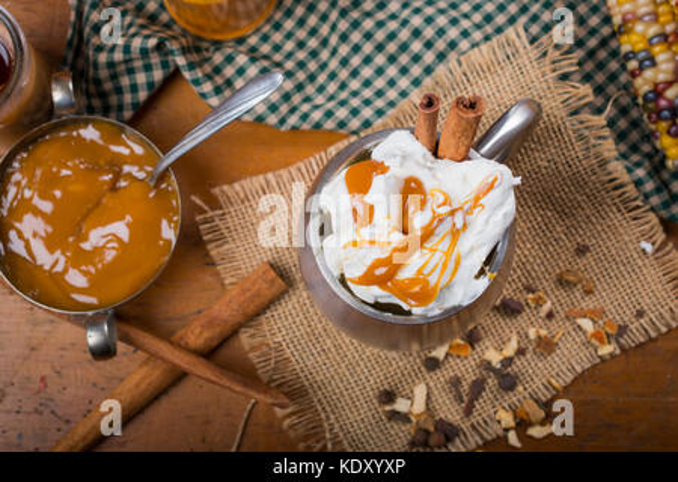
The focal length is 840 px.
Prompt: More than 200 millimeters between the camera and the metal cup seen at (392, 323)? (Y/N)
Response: Y

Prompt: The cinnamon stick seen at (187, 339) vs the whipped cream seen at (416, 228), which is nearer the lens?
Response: the whipped cream

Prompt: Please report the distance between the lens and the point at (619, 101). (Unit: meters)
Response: about 0.418 meters

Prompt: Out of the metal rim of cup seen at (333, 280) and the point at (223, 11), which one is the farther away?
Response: the point at (223, 11)

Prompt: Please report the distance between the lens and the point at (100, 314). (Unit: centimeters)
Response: about 38.1 centimeters

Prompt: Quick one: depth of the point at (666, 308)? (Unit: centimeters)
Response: about 40.1 centimeters

